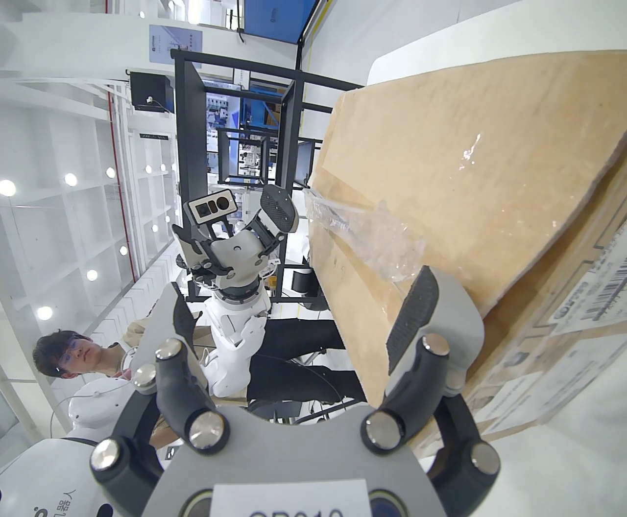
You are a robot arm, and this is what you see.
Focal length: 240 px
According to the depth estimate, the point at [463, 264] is 98 millimeters from the camera.
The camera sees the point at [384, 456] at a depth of 53 millimeters.
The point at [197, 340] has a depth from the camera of 973 millimeters.
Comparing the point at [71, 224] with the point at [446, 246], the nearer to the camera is the point at [446, 246].
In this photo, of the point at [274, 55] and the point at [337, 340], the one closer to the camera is the point at [337, 340].
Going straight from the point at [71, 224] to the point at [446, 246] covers 5507 millimeters.
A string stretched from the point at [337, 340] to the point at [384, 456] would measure 1110 millimeters.
